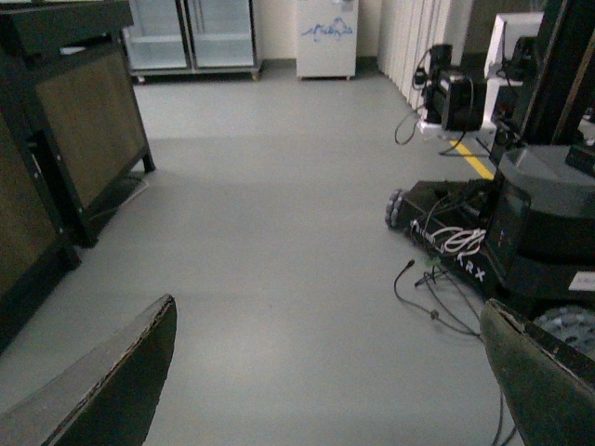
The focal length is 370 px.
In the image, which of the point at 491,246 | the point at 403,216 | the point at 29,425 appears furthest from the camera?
the point at 403,216

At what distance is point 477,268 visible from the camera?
3.389ft

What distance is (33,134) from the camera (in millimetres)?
1096

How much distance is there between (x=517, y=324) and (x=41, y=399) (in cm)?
9.9

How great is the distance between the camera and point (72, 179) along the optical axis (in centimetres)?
124.1

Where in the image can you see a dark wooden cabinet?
(65, 140)

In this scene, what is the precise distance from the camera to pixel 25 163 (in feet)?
3.456

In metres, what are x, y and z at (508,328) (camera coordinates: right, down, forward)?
(0.050, 0.024, 0.088)

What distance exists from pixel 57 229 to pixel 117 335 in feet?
4.290

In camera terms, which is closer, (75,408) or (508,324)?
(75,408)

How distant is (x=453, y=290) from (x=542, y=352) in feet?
3.640

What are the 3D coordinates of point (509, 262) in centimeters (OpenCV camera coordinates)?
(46.1, 7.6, 80.4)

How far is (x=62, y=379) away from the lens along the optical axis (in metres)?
0.068

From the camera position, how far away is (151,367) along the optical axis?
0.278 feet

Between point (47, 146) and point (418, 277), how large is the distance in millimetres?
1219

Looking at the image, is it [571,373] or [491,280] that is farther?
[491,280]

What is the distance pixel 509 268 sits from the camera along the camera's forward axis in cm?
80.5

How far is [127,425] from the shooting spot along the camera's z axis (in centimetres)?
7.7
